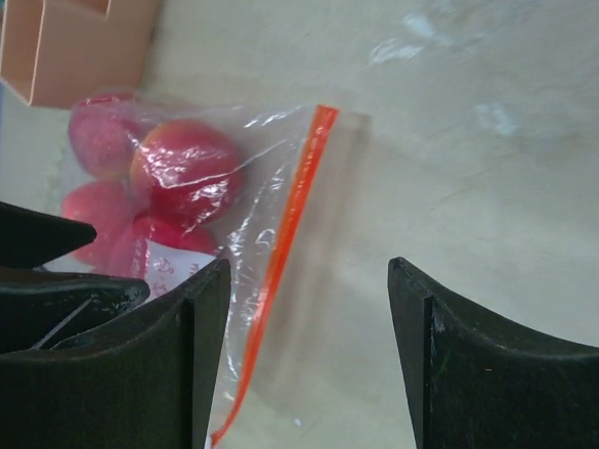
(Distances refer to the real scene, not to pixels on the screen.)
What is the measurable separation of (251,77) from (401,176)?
0.142m

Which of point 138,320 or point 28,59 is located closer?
point 138,320

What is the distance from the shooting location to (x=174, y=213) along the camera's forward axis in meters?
0.277

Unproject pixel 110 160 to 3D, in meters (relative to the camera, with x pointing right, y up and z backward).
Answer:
(-0.143, 0.049, -0.306)

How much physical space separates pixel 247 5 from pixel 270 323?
0.245m

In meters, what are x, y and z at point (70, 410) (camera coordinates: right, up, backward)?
(-0.032, -0.026, -0.057)

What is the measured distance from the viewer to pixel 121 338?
0.078 m

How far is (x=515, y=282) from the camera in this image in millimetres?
215

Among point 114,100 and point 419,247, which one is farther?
point 114,100

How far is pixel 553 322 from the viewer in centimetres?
20.6

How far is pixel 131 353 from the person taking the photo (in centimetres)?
7.0

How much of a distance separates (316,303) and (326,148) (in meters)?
0.111

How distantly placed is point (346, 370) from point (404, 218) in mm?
119

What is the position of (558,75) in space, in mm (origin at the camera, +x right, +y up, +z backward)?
(128, 74, -193)

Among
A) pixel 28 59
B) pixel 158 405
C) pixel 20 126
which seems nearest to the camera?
pixel 158 405

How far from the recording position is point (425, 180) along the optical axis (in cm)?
23.7

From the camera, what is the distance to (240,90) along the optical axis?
31.3cm

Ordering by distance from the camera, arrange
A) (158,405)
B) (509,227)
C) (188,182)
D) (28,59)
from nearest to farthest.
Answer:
(158,405)
(509,227)
(188,182)
(28,59)

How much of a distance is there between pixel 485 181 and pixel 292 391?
0.214 metres

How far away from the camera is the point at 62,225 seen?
0.852 feet

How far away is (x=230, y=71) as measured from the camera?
0.317 metres

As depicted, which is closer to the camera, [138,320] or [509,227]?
[138,320]

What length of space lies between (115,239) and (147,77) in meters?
0.162
